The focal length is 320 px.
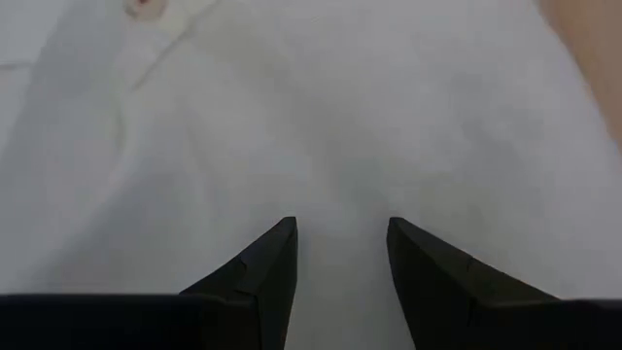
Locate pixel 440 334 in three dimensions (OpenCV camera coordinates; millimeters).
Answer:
(29, 36, 71)

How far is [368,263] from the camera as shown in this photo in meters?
0.121

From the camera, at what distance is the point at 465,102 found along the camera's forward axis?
12.8 centimetres

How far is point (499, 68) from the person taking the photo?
0.425 feet

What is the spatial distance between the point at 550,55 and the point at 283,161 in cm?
11.9

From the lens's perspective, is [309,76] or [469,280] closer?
[469,280]

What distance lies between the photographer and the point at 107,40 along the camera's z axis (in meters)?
0.139

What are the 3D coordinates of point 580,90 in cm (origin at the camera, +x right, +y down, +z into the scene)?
(10.8, -3.5, 12.7)

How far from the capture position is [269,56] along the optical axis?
137 mm

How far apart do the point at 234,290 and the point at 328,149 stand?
7.6 centimetres

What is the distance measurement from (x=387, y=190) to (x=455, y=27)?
7.7 centimetres

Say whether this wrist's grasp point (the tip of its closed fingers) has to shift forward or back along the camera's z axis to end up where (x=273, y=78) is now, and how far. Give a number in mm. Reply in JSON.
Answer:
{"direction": "forward", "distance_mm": 26}

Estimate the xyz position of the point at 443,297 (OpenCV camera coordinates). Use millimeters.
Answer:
(29, 26, 69)

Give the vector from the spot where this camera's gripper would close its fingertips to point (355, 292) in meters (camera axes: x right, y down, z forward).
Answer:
(0.006, 0.026, 0.013)

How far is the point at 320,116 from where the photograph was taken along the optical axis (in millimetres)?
129

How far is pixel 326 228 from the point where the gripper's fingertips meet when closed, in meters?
0.012

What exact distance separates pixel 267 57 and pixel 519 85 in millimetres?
105

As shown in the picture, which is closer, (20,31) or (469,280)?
(469,280)

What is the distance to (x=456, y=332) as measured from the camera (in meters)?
0.065

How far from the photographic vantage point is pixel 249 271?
0.220 ft

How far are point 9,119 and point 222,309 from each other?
155 mm

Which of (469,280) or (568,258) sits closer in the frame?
(469,280)

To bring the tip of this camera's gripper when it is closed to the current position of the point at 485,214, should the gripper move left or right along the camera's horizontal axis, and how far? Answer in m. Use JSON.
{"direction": "right", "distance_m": 0.055}

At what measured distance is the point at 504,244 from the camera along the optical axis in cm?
11.9

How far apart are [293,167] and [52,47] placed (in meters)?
0.123
